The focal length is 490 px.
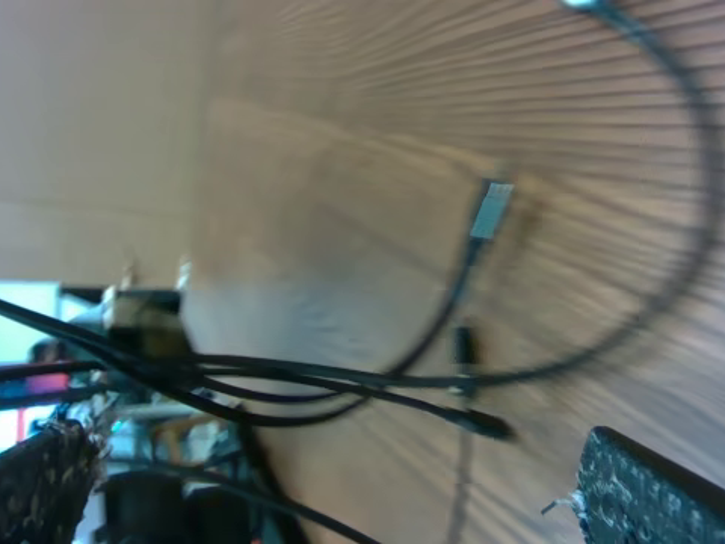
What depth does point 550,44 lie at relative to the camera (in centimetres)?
25.1

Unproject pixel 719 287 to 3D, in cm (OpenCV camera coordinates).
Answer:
(13.0, 0.6, 18.2)

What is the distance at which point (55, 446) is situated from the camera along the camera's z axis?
0.261 feet

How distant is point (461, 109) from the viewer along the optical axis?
0.306m

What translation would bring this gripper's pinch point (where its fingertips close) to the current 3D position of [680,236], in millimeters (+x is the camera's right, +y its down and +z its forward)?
(128, -48, 100)

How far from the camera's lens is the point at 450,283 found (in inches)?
12.03

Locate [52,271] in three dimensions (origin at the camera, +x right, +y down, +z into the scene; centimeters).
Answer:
(-54.9, -0.1, 84.0)

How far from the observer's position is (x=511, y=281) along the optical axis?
0.869ft

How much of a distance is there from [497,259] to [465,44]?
138 millimetres

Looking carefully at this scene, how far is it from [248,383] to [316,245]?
23.3 centimetres

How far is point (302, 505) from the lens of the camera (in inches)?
18.37

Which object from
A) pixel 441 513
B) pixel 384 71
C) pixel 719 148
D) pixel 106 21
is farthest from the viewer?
pixel 106 21

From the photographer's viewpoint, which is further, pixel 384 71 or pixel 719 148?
pixel 384 71

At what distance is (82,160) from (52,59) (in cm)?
16.3

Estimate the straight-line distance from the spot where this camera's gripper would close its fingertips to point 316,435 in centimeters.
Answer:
37.5

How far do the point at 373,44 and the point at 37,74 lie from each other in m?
0.658

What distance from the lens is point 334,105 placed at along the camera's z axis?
45.2cm

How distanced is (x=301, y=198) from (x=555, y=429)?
1.129 feet

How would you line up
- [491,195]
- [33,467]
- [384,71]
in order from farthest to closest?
[384,71], [491,195], [33,467]

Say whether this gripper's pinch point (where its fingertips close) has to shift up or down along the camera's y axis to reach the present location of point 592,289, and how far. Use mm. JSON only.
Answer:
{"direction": "up", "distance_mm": 27}

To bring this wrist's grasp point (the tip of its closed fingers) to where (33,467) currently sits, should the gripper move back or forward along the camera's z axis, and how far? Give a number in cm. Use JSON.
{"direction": "back", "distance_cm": 2.2}

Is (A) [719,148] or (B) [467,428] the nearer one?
(A) [719,148]

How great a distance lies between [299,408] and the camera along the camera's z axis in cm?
48.2

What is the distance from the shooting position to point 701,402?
0.186 metres

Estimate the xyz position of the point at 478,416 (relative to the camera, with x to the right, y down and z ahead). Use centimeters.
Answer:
(6.5, 8.2, 28.0)

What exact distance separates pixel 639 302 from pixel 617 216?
0.039m
